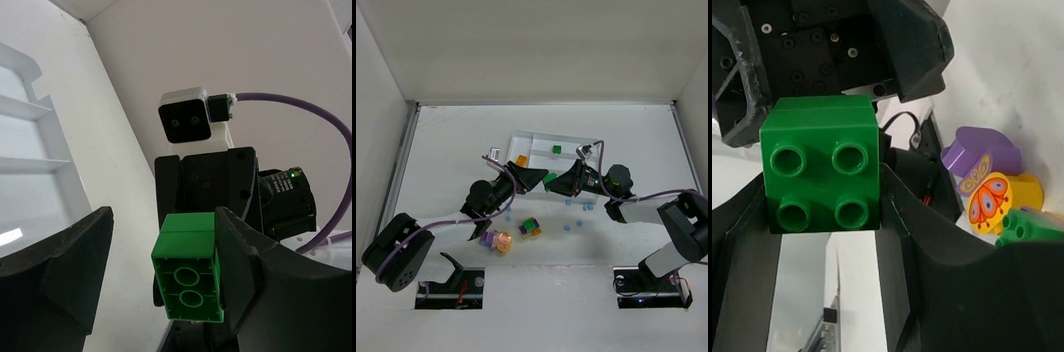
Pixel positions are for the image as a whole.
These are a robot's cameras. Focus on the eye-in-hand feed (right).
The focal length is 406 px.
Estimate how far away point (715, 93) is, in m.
0.195
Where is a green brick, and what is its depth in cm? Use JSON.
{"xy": [822, 165], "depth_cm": 11.0}
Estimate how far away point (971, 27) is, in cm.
54.4
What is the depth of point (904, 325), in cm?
7.2
